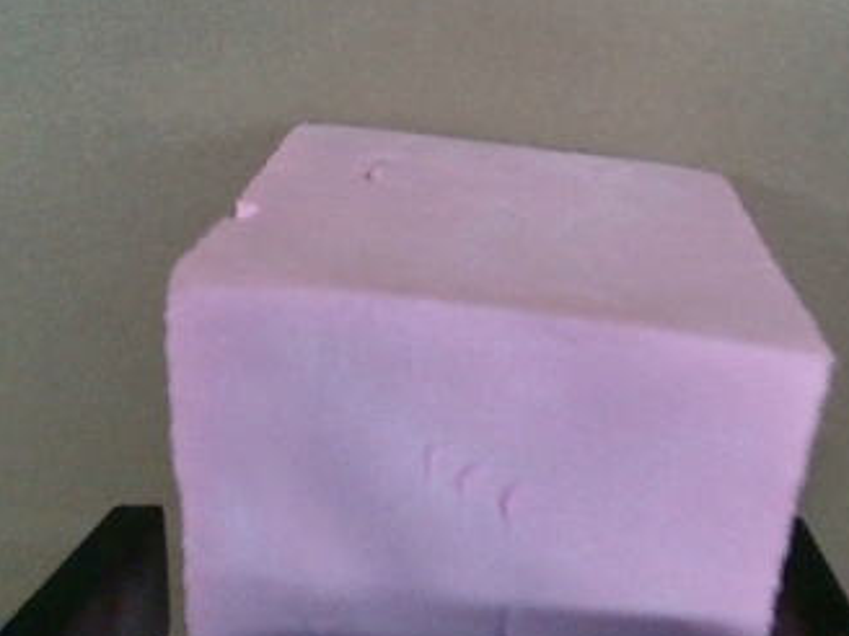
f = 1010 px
Find how much the pink block near (490,461) is above or below the end effector axis, per the wrist camera.
(1) up: 1.6 inches
(2) down: 1.6 inches
1
How far do I shift left or right to line up with the pink block near (490,461) in inches?
Right: 0.3 inches
Where along the depth axis is the pink block near (490,461), counting from the camera?
(1) 3.9 inches
(2) 6.6 inches
(3) 11.0 inches
1
